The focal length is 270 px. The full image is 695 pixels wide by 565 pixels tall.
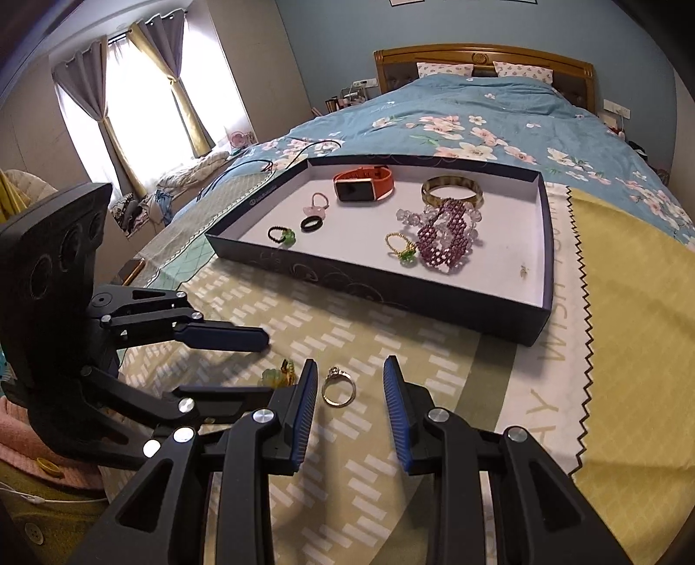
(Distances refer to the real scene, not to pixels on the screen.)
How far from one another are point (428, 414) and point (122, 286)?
0.203 metres

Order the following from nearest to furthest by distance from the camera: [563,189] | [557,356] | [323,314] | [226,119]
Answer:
[557,356] → [323,314] → [563,189] → [226,119]

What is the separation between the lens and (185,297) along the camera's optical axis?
161 mm

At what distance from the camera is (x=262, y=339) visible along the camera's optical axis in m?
0.162

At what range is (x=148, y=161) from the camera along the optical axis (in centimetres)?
159.4

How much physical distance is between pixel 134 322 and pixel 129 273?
11.85 inches

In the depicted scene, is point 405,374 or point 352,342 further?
point 352,342

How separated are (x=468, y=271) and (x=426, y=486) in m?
0.135

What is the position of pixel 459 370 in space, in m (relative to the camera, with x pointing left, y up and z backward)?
(-0.058, -0.036, -0.128)

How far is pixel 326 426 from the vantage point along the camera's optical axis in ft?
0.410

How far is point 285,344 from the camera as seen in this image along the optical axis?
166 millimetres

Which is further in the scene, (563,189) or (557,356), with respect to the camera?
(563,189)

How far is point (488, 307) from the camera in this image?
0.120 metres

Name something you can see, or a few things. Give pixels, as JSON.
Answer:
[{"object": "green ring", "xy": [277, 375]}]

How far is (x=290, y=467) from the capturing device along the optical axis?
65 mm

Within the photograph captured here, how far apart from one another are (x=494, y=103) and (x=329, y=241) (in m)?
1.385

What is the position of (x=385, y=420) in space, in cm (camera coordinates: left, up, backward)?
(-1.8, -5.8, -12.1)

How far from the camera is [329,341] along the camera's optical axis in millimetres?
160
